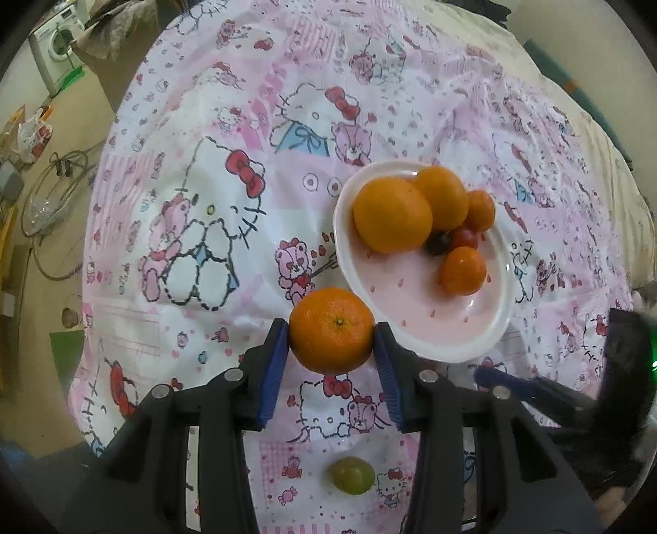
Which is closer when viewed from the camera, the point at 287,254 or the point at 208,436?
the point at 208,436

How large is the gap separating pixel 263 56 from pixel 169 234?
0.27 m

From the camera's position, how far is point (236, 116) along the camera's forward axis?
0.20 meters

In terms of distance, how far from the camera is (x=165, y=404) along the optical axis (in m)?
0.06

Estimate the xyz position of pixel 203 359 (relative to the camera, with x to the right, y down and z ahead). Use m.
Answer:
(-0.084, 0.064, 0.145)

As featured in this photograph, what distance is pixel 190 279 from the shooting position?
0.492ft

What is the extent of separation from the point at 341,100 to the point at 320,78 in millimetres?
61

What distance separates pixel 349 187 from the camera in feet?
0.66

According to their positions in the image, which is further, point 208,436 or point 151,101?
point 151,101

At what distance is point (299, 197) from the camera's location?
0.20 metres

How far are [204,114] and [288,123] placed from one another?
8.5cm

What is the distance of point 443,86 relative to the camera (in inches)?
12.61

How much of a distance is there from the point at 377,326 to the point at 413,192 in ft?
0.38

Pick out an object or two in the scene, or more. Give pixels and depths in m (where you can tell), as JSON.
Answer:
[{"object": "pink Hello Kitty cloth", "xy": [205, 184], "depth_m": 0.170}, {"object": "white plate", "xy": [427, 349], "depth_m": 0.165}, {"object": "red tomato", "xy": [466, 237], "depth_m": 0.218}, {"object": "green grape", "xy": [351, 474], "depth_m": 0.131}, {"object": "washing machine", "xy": [56, 45]}]

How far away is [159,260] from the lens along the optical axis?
0.495ft

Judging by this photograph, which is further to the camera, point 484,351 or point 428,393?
point 484,351

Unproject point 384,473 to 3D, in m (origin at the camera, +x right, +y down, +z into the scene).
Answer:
(0.044, 0.169, 0.149)

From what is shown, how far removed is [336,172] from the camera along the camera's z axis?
219 mm
